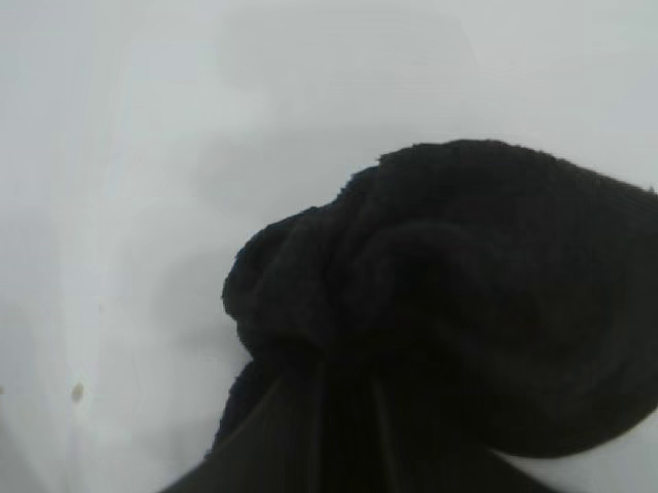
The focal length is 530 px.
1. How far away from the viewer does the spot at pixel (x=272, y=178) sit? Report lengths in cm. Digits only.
17.9
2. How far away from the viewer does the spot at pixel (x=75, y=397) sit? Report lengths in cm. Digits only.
18.2
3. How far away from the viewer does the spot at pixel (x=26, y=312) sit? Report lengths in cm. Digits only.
20.8
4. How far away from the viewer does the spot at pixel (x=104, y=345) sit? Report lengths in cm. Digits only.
18.3
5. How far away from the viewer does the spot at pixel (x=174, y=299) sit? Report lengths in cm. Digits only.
17.6
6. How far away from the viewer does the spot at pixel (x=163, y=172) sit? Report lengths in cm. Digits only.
20.5
